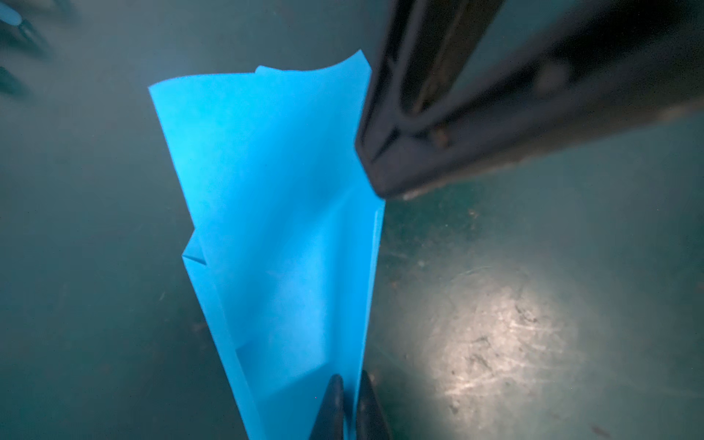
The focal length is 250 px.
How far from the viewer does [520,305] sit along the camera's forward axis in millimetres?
96

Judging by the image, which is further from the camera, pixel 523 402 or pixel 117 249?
pixel 117 249

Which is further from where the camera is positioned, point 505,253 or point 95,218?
point 95,218

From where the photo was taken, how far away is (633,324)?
0.299ft

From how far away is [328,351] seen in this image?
99 mm

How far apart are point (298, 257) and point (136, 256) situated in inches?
3.22

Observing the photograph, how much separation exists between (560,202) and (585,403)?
0.230ft

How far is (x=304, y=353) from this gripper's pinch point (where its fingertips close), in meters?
0.02

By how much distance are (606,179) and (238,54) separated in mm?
179

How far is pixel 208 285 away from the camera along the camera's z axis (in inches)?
4.32

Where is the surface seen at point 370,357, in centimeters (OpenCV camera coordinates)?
(0.8, 4.9, 9.9)

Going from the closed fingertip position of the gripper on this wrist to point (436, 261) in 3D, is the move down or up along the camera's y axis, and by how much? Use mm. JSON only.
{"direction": "up", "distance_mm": 38}

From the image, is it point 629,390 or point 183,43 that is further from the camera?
point 183,43

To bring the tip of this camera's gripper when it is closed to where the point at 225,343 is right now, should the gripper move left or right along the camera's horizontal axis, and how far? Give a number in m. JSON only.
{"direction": "left", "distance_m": 0.052}

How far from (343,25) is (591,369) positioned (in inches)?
6.89

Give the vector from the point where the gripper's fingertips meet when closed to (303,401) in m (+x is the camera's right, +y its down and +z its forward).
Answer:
(-0.018, 0.013, 0.004)

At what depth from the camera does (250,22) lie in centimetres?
13.2

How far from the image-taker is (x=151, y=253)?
4.62 inches

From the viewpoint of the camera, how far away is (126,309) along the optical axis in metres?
0.11

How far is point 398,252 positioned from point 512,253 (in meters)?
0.04

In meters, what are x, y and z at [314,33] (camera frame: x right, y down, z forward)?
(-0.018, -0.094, 0.126)

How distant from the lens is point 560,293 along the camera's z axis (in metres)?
0.10

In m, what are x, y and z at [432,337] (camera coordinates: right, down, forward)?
(0.033, 0.041, 0.098)

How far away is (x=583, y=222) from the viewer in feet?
0.33

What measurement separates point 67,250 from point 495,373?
20.4 cm
